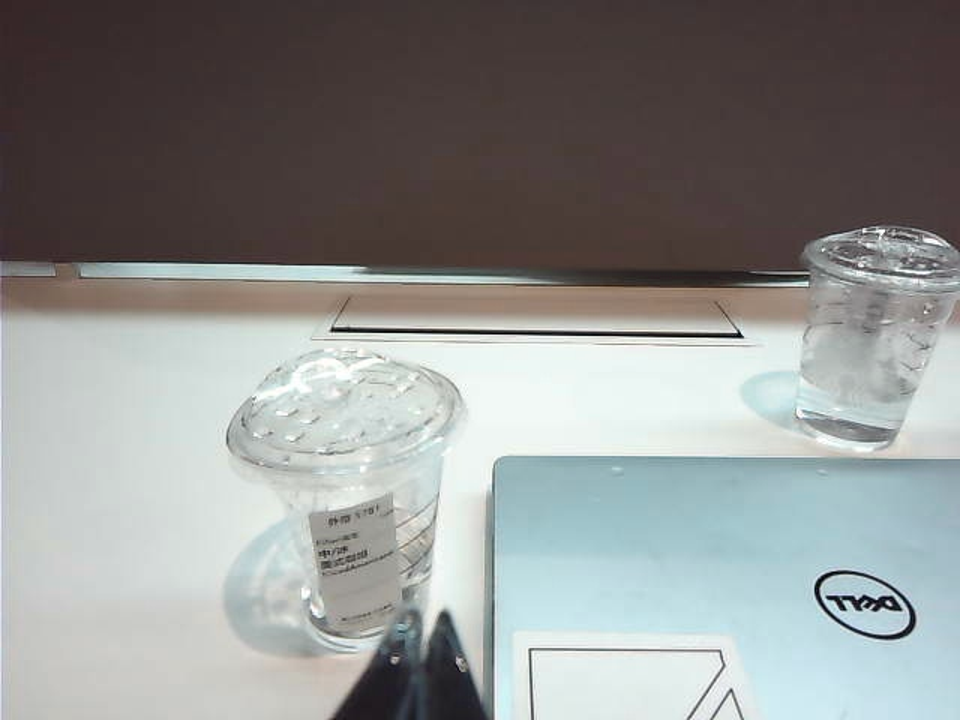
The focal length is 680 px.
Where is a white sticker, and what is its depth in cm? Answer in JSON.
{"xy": [354, 539], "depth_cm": 26.8}
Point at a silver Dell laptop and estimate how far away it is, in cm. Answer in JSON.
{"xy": [812, 569], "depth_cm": 32.4}
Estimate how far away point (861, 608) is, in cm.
30.1
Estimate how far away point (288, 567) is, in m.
0.349
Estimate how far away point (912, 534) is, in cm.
34.6
